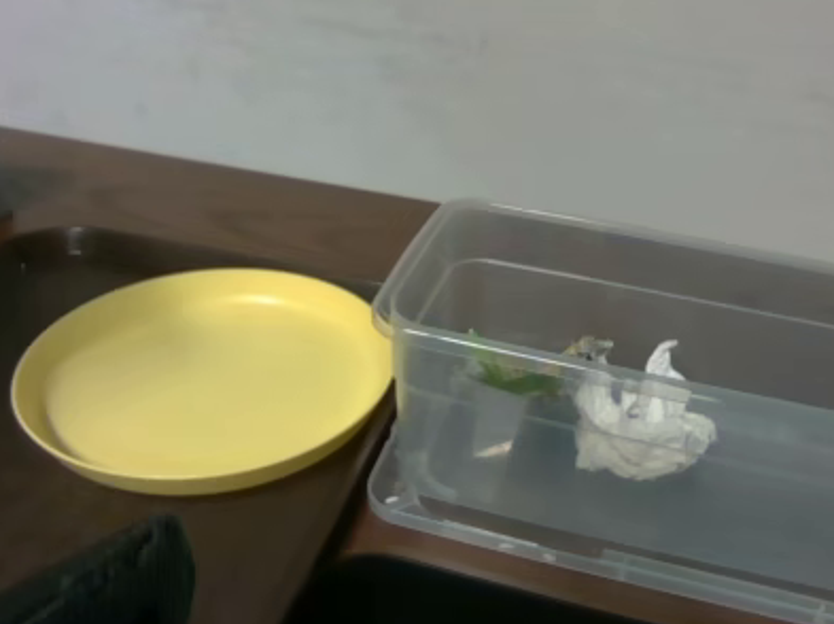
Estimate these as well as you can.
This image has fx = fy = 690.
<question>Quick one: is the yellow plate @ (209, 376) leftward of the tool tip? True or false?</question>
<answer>true</answer>
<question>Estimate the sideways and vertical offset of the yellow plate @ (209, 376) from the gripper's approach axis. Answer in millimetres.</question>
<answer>left 168 millimetres, down 113 millimetres</answer>
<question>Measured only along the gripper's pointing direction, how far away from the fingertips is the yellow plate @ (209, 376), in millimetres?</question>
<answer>approx. 252 millimetres</answer>
